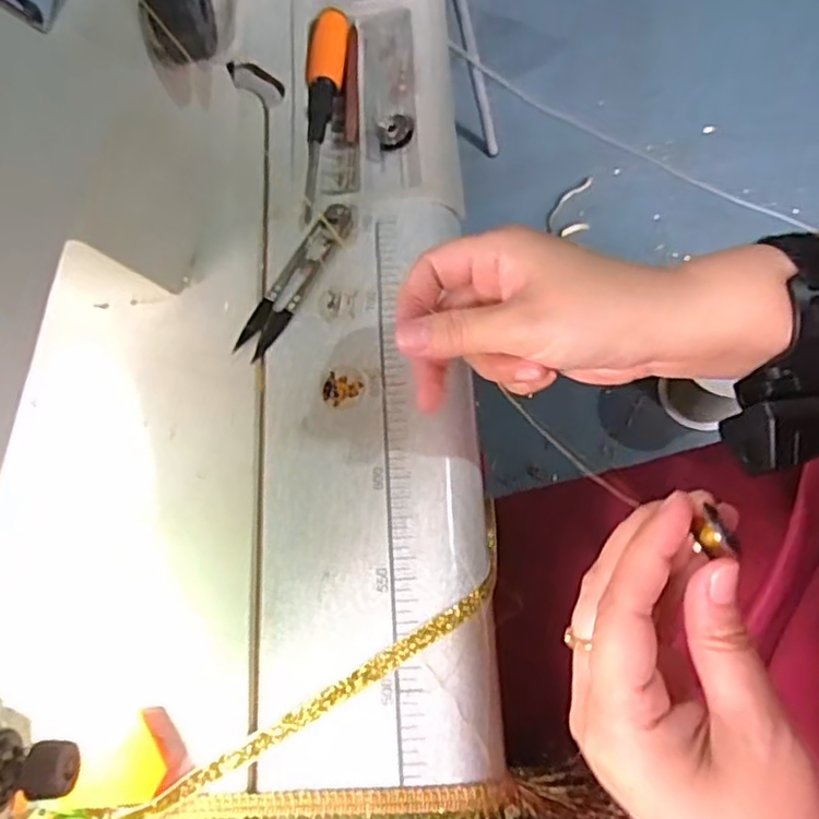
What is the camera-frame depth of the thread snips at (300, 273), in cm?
39.4
